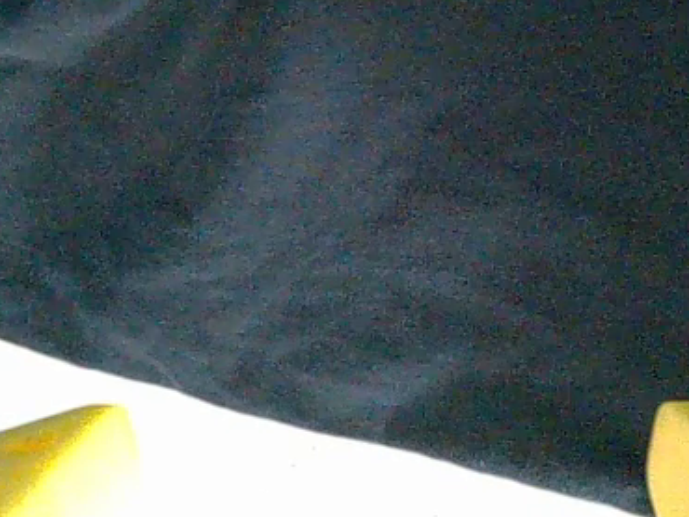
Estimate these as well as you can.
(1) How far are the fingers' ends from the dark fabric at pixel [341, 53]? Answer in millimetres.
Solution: about 145 millimetres
